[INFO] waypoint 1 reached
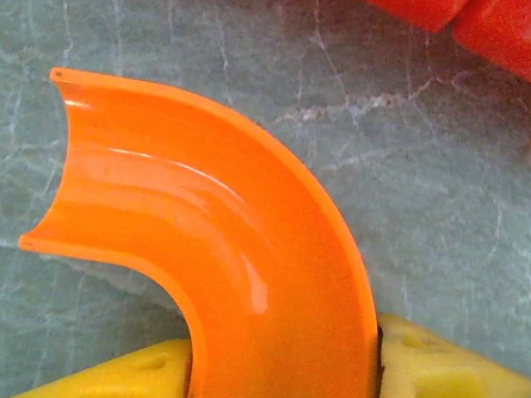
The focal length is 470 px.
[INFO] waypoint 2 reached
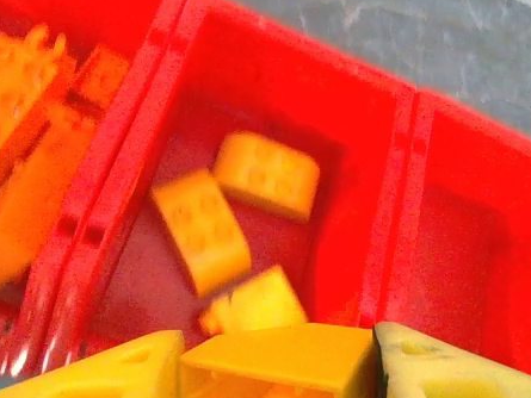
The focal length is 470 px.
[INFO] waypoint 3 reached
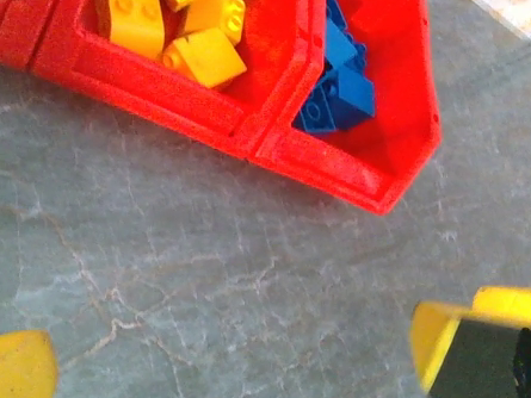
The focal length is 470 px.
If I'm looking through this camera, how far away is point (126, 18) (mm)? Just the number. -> 256
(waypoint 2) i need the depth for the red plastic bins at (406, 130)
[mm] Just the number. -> 224
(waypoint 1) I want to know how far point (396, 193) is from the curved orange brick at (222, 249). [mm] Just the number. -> 41
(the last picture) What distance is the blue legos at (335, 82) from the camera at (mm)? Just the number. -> 339
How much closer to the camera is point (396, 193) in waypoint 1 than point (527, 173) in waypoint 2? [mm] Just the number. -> 155
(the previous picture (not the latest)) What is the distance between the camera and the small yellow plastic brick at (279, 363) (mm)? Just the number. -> 78
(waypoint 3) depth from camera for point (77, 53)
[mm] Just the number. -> 211
